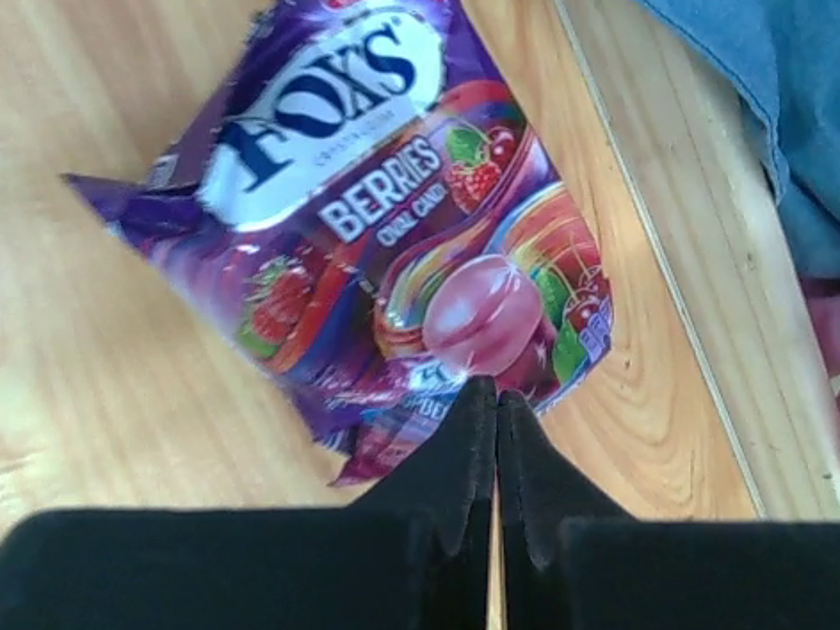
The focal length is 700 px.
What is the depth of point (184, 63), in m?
0.19
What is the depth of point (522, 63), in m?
0.24
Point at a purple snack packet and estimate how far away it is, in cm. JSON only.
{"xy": [363, 210], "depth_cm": 18.4}
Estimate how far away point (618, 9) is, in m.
0.22
